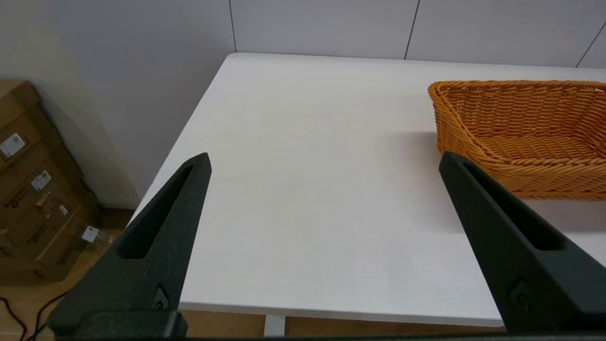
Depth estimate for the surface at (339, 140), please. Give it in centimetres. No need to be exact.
The estimated depth of the surface at (339, 140) from the camera is 47 centimetres.
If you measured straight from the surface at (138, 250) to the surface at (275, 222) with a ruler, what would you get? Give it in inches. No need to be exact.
As the crow flies, the surface at (138, 250) to the surface at (275, 222) is 11 inches.
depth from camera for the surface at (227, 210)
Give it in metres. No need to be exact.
The camera is separated from the surface at (227, 210) by 0.36 metres.
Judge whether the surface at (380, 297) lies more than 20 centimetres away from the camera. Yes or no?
yes
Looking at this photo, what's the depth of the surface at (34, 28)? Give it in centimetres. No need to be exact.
From the viewpoint of this photo, the surface at (34, 28) is 70 centimetres away.
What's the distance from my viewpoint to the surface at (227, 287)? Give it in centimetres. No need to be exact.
Looking through the camera, the surface at (227, 287) is about 29 centimetres away.
